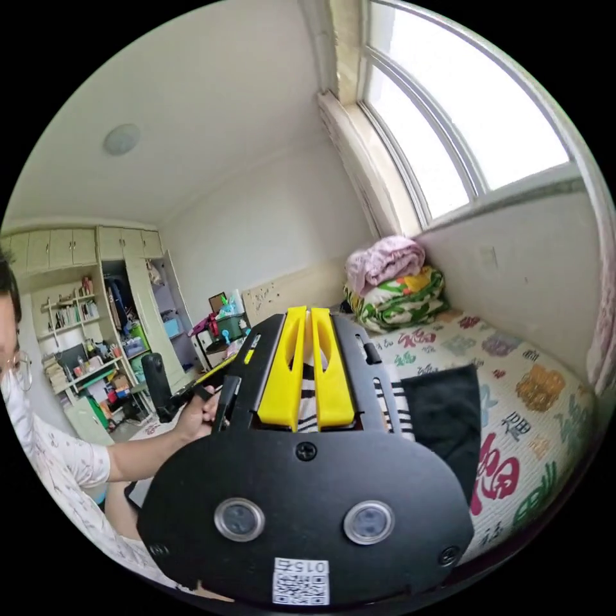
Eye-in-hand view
**Which is closer to the camera if you compare the point at [181, 206] and the point at [269, 386]?**
Looks like the point at [269, 386].

**How far is the point at [331, 256] from me, looking through this camera? Round it.**
It's about 2.5m away.

**Tell me the distance from the viewpoint to the point at [167, 290]. Round it.**
Depth: 3.0m.

**The point at [301, 212] or the point at [431, 179], which one's closer?**
That would be the point at [431, 179].

**How far is the point at [260, 306] from me, looking through this camera? Round it.**
About 2.8m from the camera.

